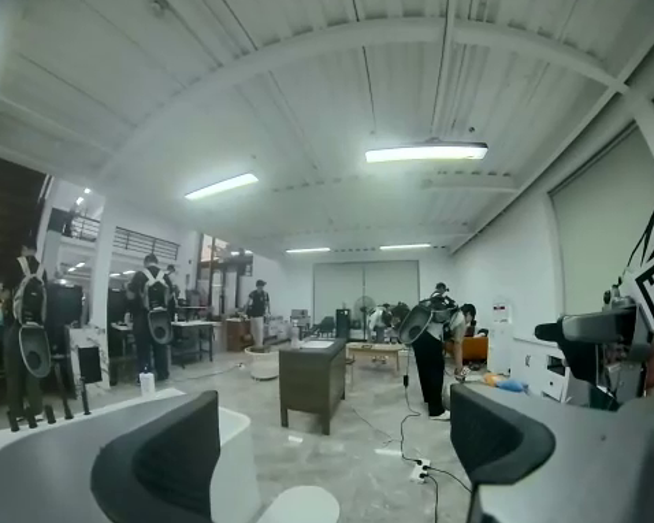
(1) depth from camera for point (270, 217)
Give it in feet. Reply in plain English.
Solution: Estimated at 13.4 ft.
(2) If you stretched a string from point (234, 384) straight to point (233, 225), how long would it be? Give it in feet. Reply in plain English.
Solution: That's roughly 10.8 ft.
(3) Is point (234, 384) less than 20 ft away from where the picture was taken?
Solution: yes
(4) From the camera's viewpoint, is point (271, 219) closer in than point (289, 147)?
Solution: no
(5) Work out how far point (233, 225) is from the camera's viewpoint. Give it in feet. Reply in plain English.
Solution: The depth is 14.6 ft.
(6) Between point (270, 217) and point (478, 230), what's the distance? Give it in feet. Reply in plain English.
Solution: Straight line: 13.7 ft.
(7) Which is the closer of the two, point (478, 230) or point (303, 303)? Reply in plain English.
Solution: I'd say point (478, 230).
(8) Find the distance between point (289, 147) and point (271, 219). Give it in feet. Reply in plain English.
Solution: 7.2 ft
